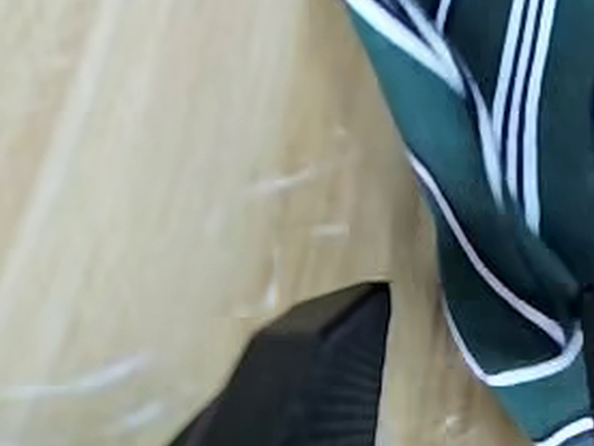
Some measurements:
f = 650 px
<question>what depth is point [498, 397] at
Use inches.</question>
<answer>approximately 4.6 in</answer>
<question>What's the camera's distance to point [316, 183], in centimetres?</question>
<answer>approximately 11.6 cm</answer>
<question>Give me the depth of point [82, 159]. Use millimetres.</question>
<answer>approximately 107 mm</answer>
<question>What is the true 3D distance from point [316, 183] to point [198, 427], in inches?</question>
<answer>approximately 2.3 in</answer>
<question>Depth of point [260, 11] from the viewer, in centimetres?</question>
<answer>approximately 12.1 cm</answer>
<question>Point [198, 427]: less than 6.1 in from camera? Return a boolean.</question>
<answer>true</answer>
